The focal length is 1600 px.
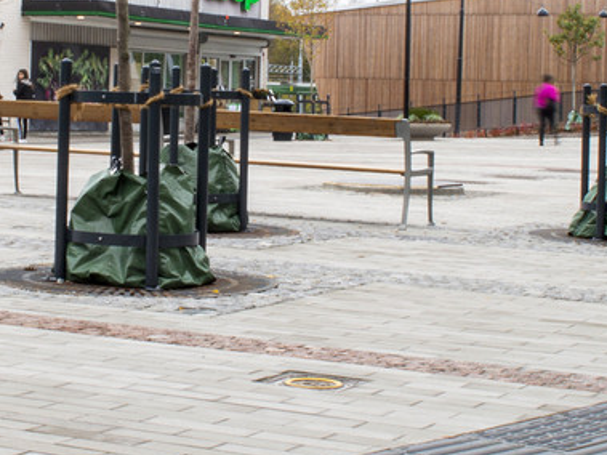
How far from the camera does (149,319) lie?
8063 millimetres

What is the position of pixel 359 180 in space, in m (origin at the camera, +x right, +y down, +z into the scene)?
(0.72, -0.62, 20.93)

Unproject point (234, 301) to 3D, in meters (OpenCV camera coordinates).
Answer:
(-0.38, 0.41, 8.75)

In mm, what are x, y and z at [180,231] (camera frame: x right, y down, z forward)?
(-711, 22, 9148)

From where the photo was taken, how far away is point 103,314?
8160mm

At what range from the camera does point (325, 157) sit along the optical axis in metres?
24.7

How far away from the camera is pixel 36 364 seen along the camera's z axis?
665 cm

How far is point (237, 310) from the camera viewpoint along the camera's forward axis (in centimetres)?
850

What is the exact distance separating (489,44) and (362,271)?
57.4 m

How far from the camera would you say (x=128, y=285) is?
9023 mm

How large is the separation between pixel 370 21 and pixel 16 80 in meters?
34.1

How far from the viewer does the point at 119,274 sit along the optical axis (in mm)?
9040

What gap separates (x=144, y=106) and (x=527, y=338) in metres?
2.58

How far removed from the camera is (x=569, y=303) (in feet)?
30.4

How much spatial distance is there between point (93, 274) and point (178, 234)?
21.3 inches

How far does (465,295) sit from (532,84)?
5749 cm

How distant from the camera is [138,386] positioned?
6247 mm
